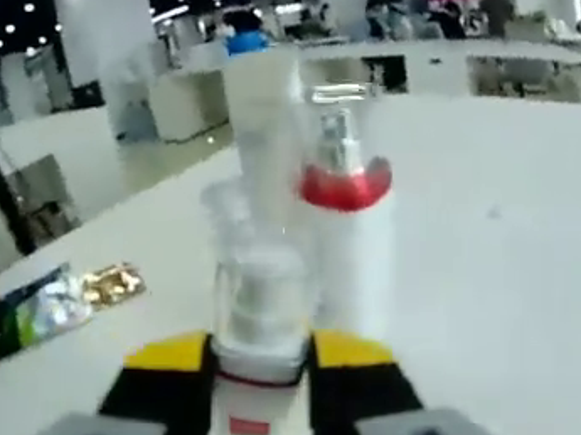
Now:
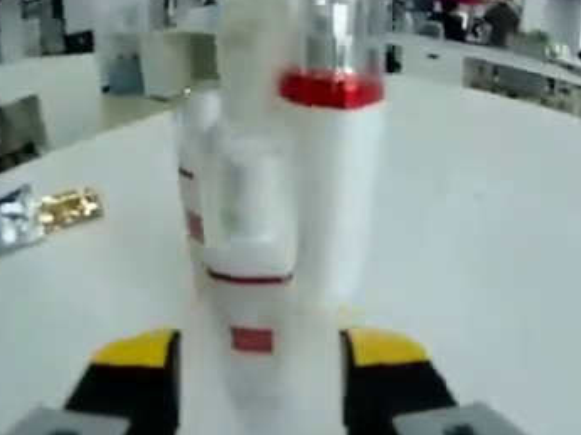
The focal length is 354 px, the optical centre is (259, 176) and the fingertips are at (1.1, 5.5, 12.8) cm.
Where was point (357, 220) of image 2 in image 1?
[379, 288]
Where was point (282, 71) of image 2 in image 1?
[297, 175]
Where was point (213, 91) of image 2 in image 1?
[238, 192]
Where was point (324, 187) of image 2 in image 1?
[346, 273]
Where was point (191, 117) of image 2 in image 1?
[219, 211]
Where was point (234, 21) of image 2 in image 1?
[248, 121]
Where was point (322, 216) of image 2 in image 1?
[347, 295]
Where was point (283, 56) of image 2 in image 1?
[297, 161]
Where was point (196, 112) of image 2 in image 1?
[223, 207]
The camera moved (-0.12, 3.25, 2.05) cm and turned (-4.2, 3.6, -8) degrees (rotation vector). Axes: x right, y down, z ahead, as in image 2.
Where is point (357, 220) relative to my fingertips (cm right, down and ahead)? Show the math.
Match in image 1: (379, 288)
Lens distortion: too large to triangulate
Depth by eye ≈ 15.7 cm
Right of the camera ≈ 4.5 cm
Down from the camera ≈ 2.0 cm
From the fingertips = (right, down, depth) - fingertips = (4.5, 2.0, 15.7) - (1.1, 5.5, 12.8) = (3.4, -3.5, 2.9) cm
Would the fingertips close on that exact spot? no
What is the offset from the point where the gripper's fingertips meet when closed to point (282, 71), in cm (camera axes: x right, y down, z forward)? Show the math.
Match in image 1: (297, 175)
Lens distortion: small
With the camera's turn undone = (297, 175) rotated by (4.2, -3.6, 8) degrees = (276, 153)
Disparity in y = 153 - 71 = 82 px
Pixels from centre = 153 - 176 = -23 px
Depth = (focal length × move down - pixels from centre × move ahead) / disparity = (354 × 3.25 - (-23) × 2.05) / 82 = (1150.5 - (-47.15)) / 82 = 1197.65 / 82 = 14.6 cm
Right of the camera ≈ 1.0 cm
Down from the camera ≈ -4.5 cm
From the fingertips = (right, down, depth) - fingertips = (1.0, -4.5, 14.6) - (1.1, 5.5, 12.8) = (-0.1, -10.0, 1.8) cm
Would the fingertips close on that exact spot? no
